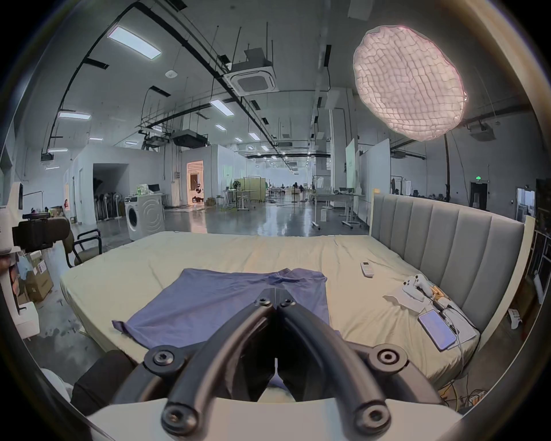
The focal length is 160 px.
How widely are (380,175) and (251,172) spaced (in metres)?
6.277

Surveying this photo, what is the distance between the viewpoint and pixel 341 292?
0.547m

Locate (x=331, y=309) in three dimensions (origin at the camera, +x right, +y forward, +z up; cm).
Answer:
(18.5, 46.6, -29.2)

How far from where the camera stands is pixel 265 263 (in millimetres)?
815

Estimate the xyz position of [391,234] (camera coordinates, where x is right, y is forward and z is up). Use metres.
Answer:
(0.740, 0.875, -0.086)

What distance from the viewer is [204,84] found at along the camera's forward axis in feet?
14.012

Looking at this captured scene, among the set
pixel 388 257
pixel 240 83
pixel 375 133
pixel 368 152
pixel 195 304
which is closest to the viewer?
pixel 195 304

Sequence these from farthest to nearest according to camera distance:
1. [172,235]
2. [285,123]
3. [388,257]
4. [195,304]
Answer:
[285,123], [172,235], [388,257], [195,304]

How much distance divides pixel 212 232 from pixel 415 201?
11.058ft

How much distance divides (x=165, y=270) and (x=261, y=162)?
7.675 meters

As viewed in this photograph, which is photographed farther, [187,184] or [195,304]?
[187,184]

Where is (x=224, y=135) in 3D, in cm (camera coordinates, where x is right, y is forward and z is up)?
(-255.6, 724.5, 431.2)

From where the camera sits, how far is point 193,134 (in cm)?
594.4

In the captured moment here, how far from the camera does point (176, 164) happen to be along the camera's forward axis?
6.840m

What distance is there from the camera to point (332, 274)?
0.691m

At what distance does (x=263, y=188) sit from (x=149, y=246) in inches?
260.04

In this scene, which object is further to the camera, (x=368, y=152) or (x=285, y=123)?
(x=285, y=123)

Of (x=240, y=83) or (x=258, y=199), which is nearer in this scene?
(x=240, y=83)

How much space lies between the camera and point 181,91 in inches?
173.87

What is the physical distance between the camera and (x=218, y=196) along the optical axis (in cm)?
685.2

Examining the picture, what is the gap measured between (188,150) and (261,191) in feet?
14.190

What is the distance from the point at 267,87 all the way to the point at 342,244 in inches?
151.57

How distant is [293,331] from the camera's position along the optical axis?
73mm
